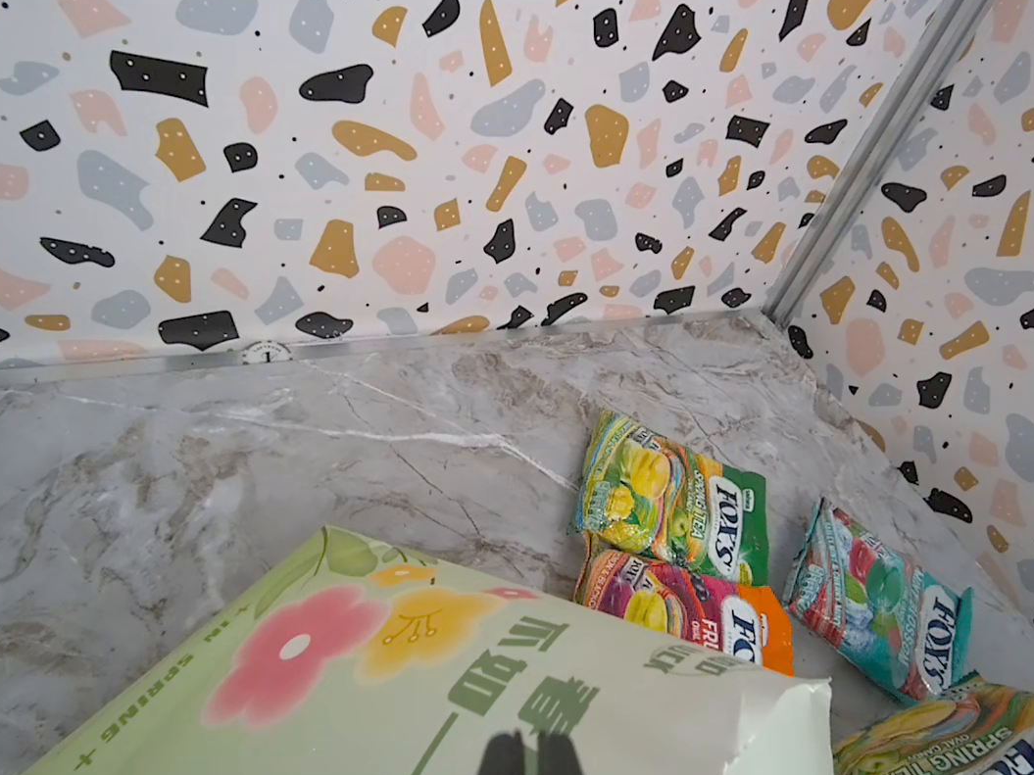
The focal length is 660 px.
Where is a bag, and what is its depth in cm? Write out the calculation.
Location: (861, 599)
Edge pixels: (799, 558), (967, 664)
Apparent size = √((967 - 799)² + (664 - 558)²) = 199 px
Physical size ≈ 15.1 cm
Depth = focal length · physical size / apparent size = 660 · 15.1 / 199 = 50.1 cm
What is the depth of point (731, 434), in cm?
64.1
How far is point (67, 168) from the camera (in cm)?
41.2
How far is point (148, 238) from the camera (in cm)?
46.3
